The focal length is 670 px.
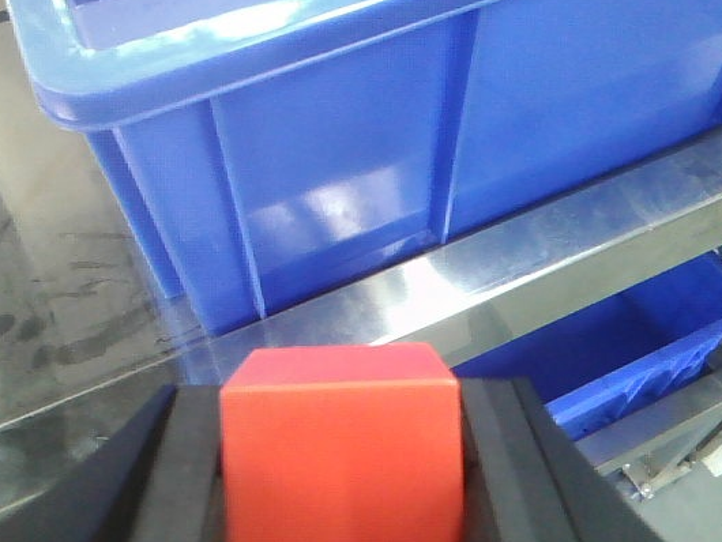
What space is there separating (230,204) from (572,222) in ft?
0.599

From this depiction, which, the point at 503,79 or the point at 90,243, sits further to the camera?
the point at 90,243

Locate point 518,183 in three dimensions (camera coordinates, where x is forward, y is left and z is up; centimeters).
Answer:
(34.6, -8.0, 4.5)

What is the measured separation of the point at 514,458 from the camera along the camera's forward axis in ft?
0.304

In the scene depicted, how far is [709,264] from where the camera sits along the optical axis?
766 mm

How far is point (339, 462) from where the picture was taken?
96mm

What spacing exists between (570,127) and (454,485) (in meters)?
0.268

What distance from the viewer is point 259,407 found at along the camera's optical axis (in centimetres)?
9.4

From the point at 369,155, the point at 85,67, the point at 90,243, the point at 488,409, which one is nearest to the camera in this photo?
the point at 488,409

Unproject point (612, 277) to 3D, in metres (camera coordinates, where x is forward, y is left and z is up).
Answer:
(0.371, -0.136, -0.003)

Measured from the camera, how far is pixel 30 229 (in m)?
0.371

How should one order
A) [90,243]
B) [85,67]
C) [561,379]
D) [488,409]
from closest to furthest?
1. [488,409]
2. [85,67]
3. [90,243]
4. [561,379]

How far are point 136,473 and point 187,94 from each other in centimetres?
14.5

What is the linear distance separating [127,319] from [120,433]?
0.828ft

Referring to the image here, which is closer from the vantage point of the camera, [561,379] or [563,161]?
[563,161]

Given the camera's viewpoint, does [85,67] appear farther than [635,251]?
No

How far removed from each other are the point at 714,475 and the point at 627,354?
1.667ft

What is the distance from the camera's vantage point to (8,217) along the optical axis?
0.377m

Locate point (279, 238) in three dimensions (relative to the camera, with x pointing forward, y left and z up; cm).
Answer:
(29.1, 3.5, 1.4)

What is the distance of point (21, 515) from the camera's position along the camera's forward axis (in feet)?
0.248

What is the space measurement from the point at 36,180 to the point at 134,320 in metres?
0.127

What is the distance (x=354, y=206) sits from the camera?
299mm

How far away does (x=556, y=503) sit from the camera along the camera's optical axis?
0.085 metres
